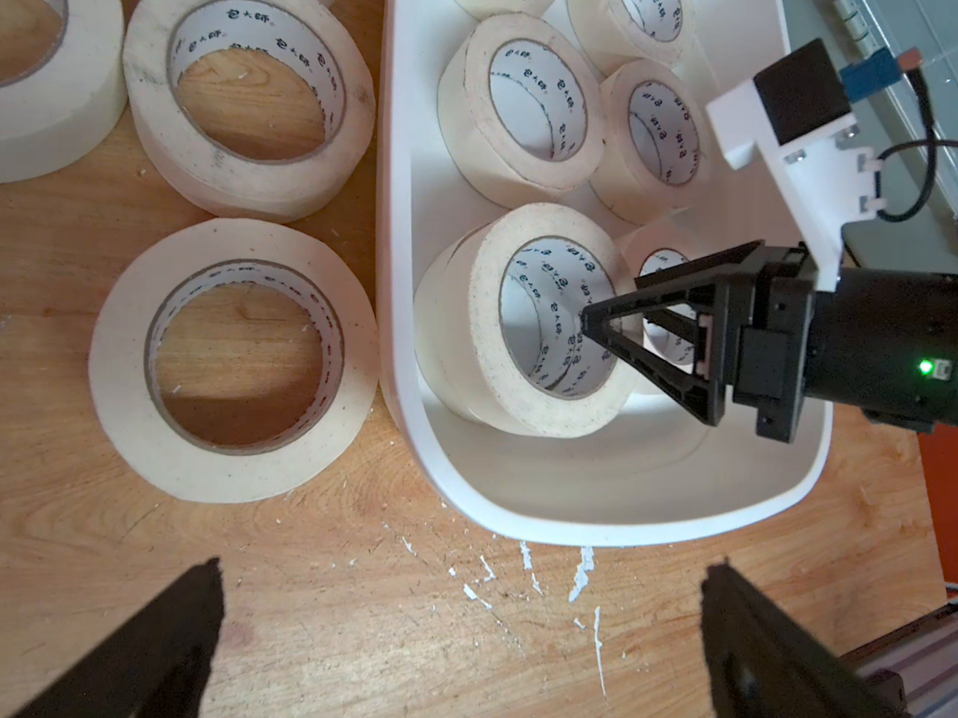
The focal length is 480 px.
> gripper to the tape roll at pixel (x=216, y=253) move?? left right up down fwd back
A rough figure will do. Don't use digits.
One hundred three millimetres left; seventeen millimetres up; one hundred thirty-six millimetres forward.
